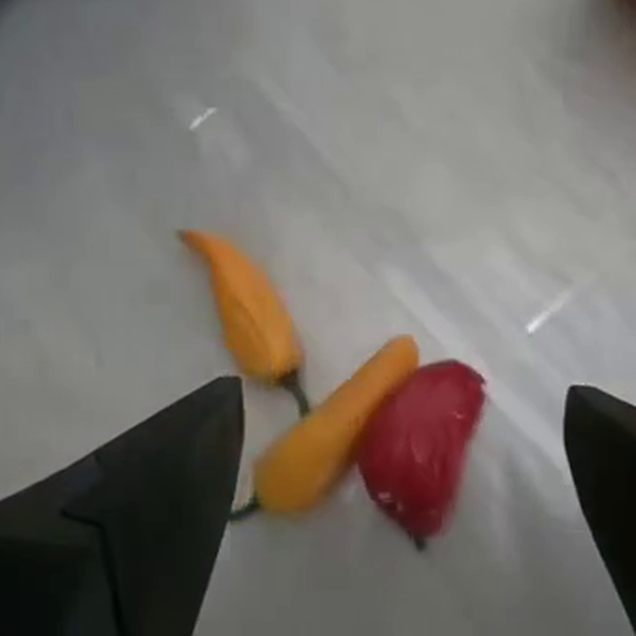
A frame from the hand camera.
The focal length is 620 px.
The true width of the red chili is 24mm.
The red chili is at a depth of 139mm.
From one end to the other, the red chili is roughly 37mm.
